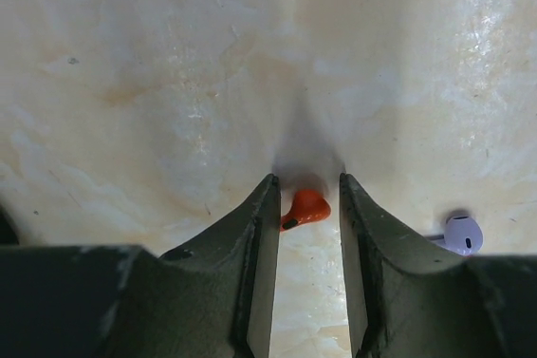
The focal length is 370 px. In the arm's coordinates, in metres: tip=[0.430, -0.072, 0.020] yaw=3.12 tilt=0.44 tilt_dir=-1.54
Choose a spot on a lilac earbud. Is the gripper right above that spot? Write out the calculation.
Lilac earbud: at (462, 239)
Spot straight below the gripper: (311, 180)
Gap right in the image ≈ 0.064 m
Gap up in the image ≈ -0.025 m
Image right, in the arm's axes = (cos(yaw), sin(yaw)) = (cos(3.12), sin(3.12)) = (-1.000, 0.022)
Image up, in the arm's axes = (-sin(yaw), cos(yaw)) = (-0.022, -1.000)
Move = gap right × image right + gap up × image up = 0.064 × (-1.000, 0.022) + (-0.025) × (-0.022, -1.000) = (-0.063, 0.026) m
Target = tip + move = (0.430, -0.072) + (-0.063, 0.026) = (0.367, -0.046) m
Distance to move = √((-0.063)² + 0.026²) = 0.068 m
Lined up (within 0.02 m)? 0.068 ≥ 0.02, so no
